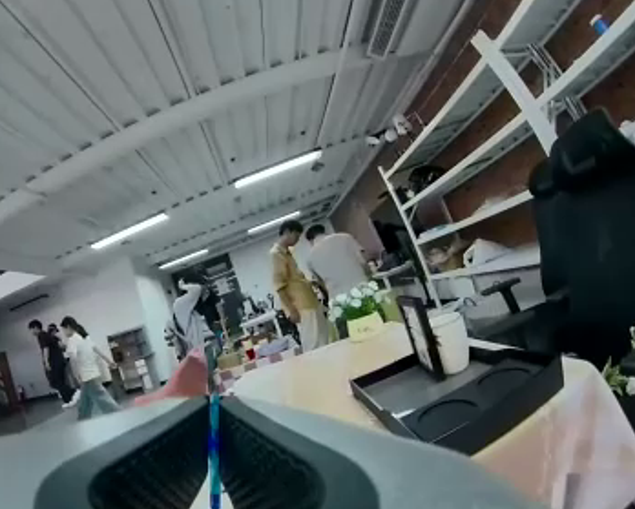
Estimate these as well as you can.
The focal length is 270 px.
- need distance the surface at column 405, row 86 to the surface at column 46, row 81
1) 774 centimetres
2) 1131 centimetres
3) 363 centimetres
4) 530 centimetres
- 3
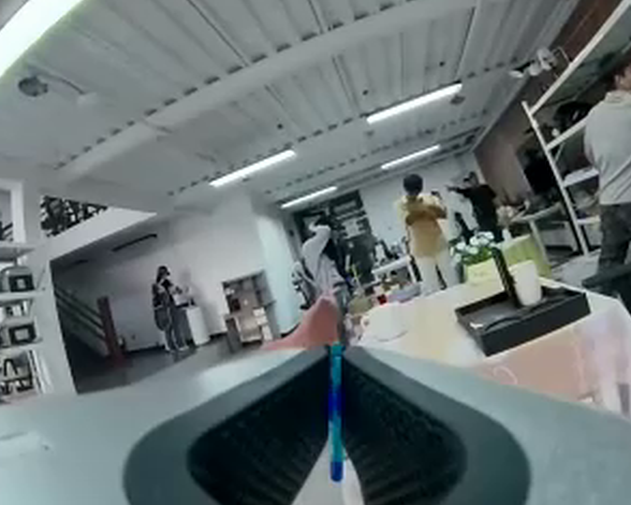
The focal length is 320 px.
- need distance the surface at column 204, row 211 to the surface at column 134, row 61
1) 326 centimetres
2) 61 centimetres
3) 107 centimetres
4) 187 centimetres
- 1
